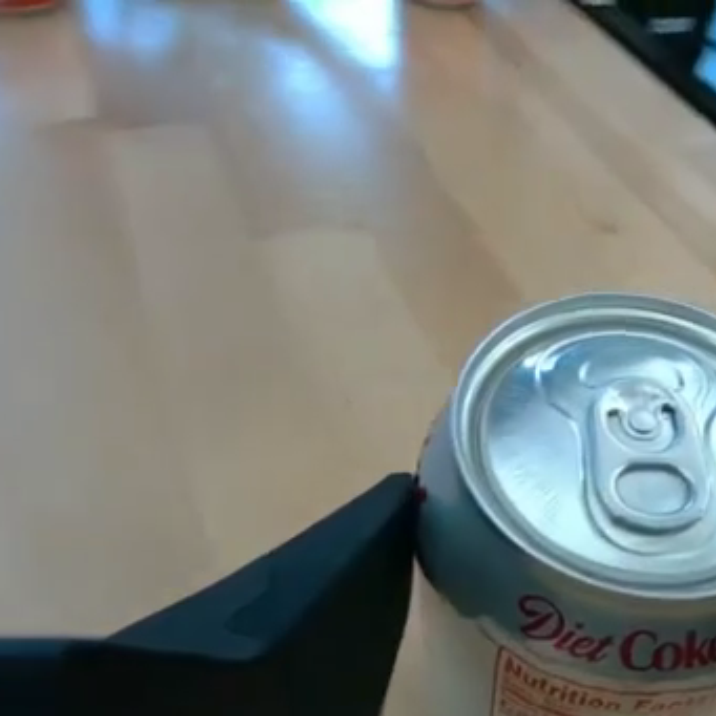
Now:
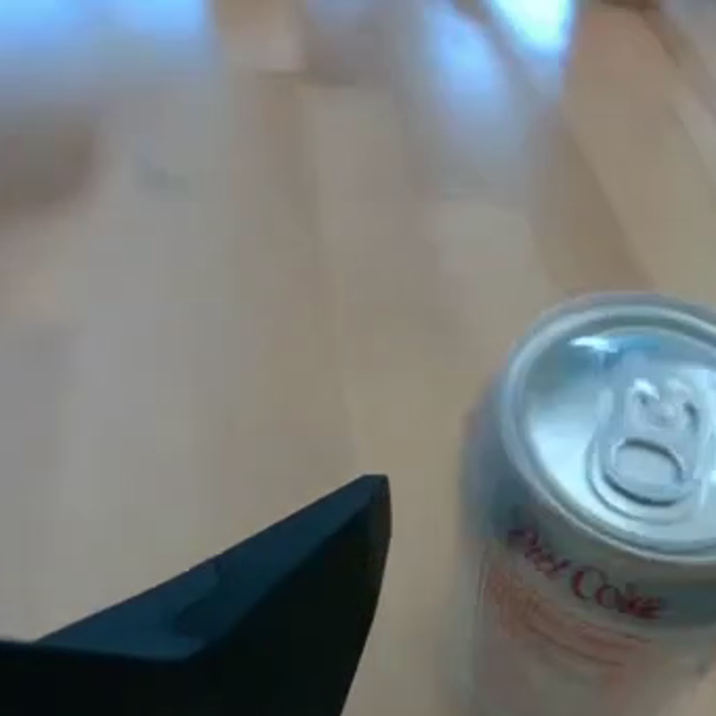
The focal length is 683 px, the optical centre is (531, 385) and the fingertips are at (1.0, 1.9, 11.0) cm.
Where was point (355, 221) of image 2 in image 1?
[181, 273]
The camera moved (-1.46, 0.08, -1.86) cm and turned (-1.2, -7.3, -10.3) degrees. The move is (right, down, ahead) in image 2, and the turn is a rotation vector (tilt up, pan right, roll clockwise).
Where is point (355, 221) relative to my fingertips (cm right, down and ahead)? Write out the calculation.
Match in image 1: (181, 273)
Lens distortion: small
Corrected for the turn = (181, 273) rotated by (1.2, 7.3, 10.3) degrees = (308, 214)
Parallax in x = 308 - 355 = -47 px
Pixels from centre = 308 - 531 = -223 px
Depth = (focal length * move right - pixels from centre * move ahead) / parallax = (683 * (-1.46) - (-223) * (-1.86)) / (-47) = (-997.18 - 414.78) / (-47) = -1411.96 / (-47) = 30.0 cm
Right of the camera = (x - centre x) * depth / focal length = (355 - 531) * 30.0 / 683 = -7.7 cm
Down from the camera = (y - centre y) * depth / focal length = (221 - 385) * 30.0 / 683 = -7.2 cm
From the fingertips = (right, down, depth) - fingertips = (-7.7, -7.2, 30.0) - (1.0, 1.9, 11.0) = (-8.7, -9.1, 19.0) cm
Between the fingers? no
